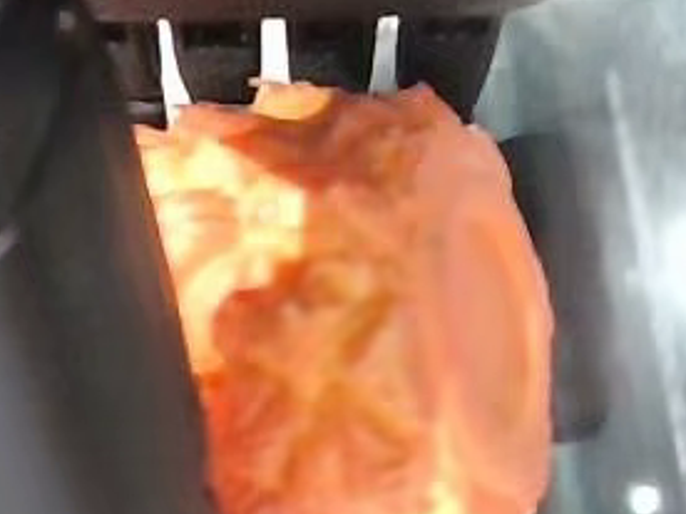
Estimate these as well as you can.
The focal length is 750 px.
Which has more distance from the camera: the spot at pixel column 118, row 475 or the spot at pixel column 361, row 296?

The spot at pixel column 361, row 296

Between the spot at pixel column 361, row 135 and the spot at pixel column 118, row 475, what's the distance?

62 millimetres

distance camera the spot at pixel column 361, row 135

104 millimetres

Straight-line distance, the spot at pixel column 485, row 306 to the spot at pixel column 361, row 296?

20 millimetres

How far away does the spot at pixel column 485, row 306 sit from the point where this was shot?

103 millimetres

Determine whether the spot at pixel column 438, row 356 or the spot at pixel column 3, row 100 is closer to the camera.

The spot at pixel column 3, row 100

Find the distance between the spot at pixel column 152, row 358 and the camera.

56 millimetres

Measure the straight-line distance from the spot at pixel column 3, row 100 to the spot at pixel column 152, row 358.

22 millimetres

